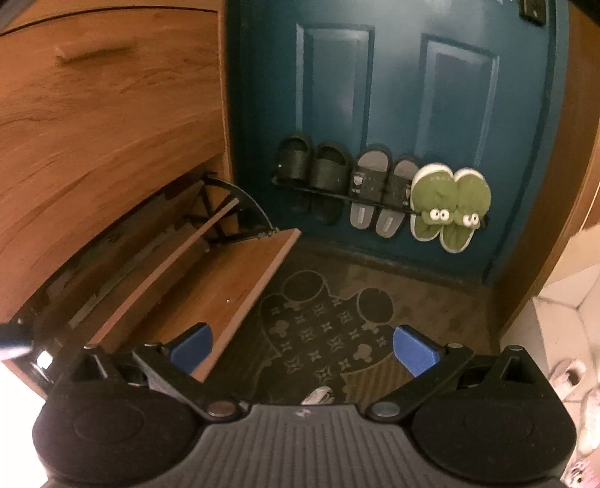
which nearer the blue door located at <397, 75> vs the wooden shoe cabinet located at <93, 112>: wooden shoe cabinet
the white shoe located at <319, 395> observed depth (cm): 46.4
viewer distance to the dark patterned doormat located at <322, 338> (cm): 66.8
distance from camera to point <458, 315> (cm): 71.7
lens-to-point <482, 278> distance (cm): 79.9
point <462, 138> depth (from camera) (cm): 60.6
